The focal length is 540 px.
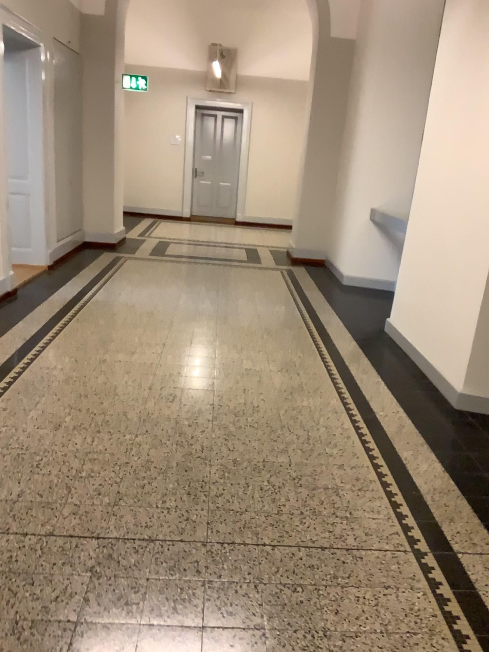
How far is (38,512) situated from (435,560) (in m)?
1.60

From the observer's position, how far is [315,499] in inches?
96.8

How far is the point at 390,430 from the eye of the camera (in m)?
3.13

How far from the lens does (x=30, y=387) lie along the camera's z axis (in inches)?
130

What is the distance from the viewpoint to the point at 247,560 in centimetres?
205

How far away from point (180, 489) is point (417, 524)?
1040 millimetres

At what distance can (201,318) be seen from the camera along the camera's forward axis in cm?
488

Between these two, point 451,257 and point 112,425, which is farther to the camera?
point 451,257

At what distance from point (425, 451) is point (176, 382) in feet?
5.17

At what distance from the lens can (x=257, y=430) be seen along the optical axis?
3.03 metres

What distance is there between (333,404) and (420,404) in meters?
0.56

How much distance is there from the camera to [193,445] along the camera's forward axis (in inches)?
111

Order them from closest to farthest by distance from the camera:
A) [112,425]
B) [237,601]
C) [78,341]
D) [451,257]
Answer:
1. [237,601]
2. [112,425]
3. [451,257]
4. [78,341]

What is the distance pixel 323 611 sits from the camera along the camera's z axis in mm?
1846

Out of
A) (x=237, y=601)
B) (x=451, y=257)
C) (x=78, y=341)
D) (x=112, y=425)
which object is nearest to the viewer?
(x=237, y=601)

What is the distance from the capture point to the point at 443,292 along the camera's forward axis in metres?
3.85

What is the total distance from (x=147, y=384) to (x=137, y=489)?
1114mm

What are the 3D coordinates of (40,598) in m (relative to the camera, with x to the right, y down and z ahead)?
(-0.68, 0.91, 1.81)

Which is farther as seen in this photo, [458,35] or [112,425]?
[458,35]

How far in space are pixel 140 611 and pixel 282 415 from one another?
5.29 ft

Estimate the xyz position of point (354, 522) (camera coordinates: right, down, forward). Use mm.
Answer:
(462, 844, 2320)

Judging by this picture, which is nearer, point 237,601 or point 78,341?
point 237,601

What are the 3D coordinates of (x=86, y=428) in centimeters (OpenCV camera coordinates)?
(-84, 55, 288)
